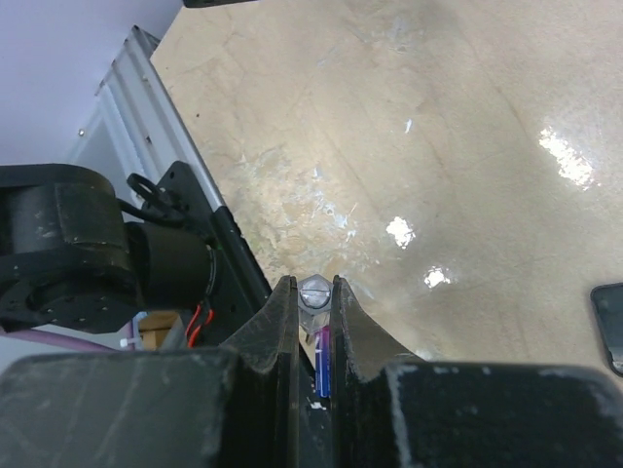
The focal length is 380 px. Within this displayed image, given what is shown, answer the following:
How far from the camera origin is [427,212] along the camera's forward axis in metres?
0.217

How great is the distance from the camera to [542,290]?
0.181m

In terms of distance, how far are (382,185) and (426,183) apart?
28 mm

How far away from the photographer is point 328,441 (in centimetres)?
23.4

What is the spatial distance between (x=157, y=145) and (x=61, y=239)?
212 mm

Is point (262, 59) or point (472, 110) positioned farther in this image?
point (262, 59)

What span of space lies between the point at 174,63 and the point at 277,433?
395mm

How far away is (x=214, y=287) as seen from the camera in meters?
0.286

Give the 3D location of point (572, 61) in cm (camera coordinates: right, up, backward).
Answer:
(12.3, 8.6, -18.3)

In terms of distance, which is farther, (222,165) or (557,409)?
(222,165)

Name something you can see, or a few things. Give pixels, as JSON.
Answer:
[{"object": "purple-blue strip", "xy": [321, 363]}, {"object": "remote", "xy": [610, 324]}]

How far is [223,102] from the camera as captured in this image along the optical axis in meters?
0.328

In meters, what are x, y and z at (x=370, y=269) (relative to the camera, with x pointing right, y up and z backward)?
(0.031, -0.018, -0.233)

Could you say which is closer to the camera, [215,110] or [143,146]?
[215,110]

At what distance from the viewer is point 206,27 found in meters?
0.353

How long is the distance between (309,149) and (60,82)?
34.5 centimetres

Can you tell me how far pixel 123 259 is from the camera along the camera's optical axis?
20.6 cm

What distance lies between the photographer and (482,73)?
0.680ft
